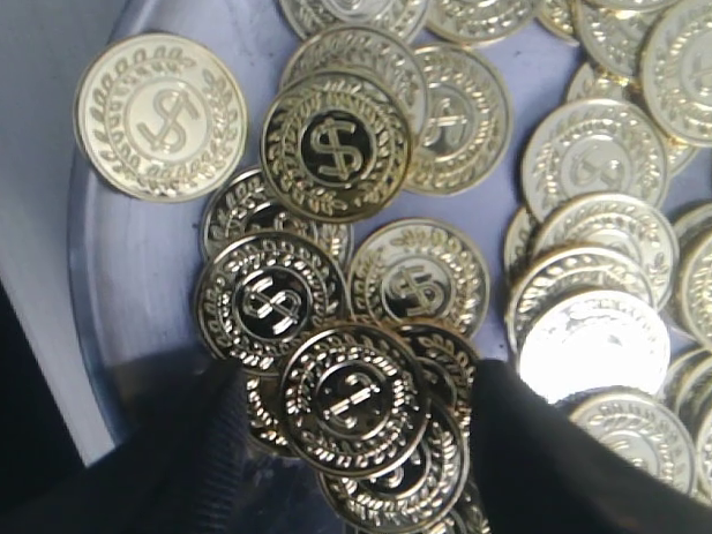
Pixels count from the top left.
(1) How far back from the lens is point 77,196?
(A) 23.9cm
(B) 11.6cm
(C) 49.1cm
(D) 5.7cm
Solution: B
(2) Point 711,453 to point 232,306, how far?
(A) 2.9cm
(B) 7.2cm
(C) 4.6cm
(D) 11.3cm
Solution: D
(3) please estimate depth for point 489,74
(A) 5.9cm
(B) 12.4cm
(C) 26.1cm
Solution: B
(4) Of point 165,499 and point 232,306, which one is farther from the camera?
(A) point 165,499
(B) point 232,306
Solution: B
